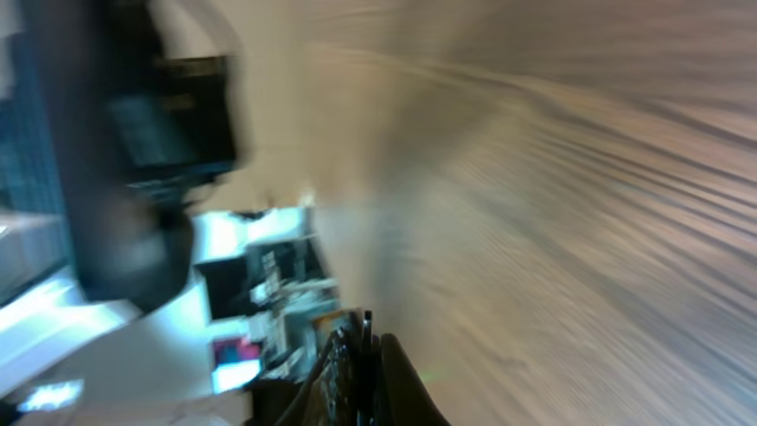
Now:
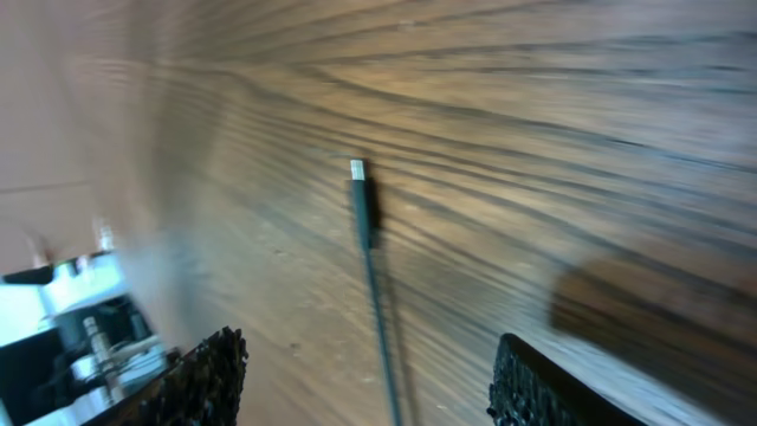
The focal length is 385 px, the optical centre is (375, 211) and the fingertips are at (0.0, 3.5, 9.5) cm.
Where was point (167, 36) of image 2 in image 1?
[440, 39]
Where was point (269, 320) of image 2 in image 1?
[490, 327]
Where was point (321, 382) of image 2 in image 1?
[543, 408]
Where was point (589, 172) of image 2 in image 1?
out of view
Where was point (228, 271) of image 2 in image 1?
[448, 267]
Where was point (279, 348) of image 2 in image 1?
[495, 357]
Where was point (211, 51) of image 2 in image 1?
[503, 62]
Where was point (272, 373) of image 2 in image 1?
[477, 374]
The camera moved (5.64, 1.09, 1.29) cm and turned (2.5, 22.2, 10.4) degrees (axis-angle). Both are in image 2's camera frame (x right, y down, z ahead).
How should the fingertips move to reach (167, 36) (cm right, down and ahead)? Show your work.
In image 1: (440, 39)
Lens distortion: small
Corrected for the turn = (440, 39) rotated by (-2.5, -22.2, -10.4) degrees = (258, 60)
Disparity in x = 258 − 167 = 91 px
Pixels from centre = 258 − 375 = -117 px
Depth = (focal length × move right − pixels from centre × move ahead) ÷ disparity = (385 × 5.64 − (-117) × 1.29) ÷ 91 = (2171.4 − (-150.93)) ÷ 91 = 2322.33 ÷ 91 = 25.5 cm
Right of the camera ≈ -13.9 cm
Down from the camera ≈ -11.7 cm
From the fingertips = (right, down, depth) − fingertips = (-13.9, -11.7, 25.5) − (0.0, 3.5, 9.5) = (-13.9, -15.2, 16.0) cm
Between the fingers? no
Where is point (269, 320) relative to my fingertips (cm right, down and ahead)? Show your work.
In image 1: (490, 327)
Lens distortion: small
Corrected for the turn = (490, 327) rotated by (-2.5, -22.2, -10.4) degrees = (358, 331)
Disparity in x = 358 − 269 = 89 px
Pixels from centre = 358 − 375 = -17 px
Depth = (focal length × move right − pixels from centre × move ahead) ÷ disparity = (385 × 5.64 − (-17) × 1.29) ÷ 89 = (2171.4 − (-21.93)) ÷ 89 = 2193.33 ÷ 89 = 24.6 cm
Right of the camera = (x − centre x) × depth ÷ focal length = (269 − 375) × 24.6 ÷ 385 = -6.8 cm
Down from the camera = (y − centre y) × depth ÷ focal length = (320 − 211) × 24.6 ÷ 385 = 7.0 cm
From the fingertips = (right, down, depth) − fingertips = (-6.8, 7.0, 24.6) − (0.0, 3.5, 9.5) = (-6.8, 3.5, 15.1) cm
Between the fingers? no
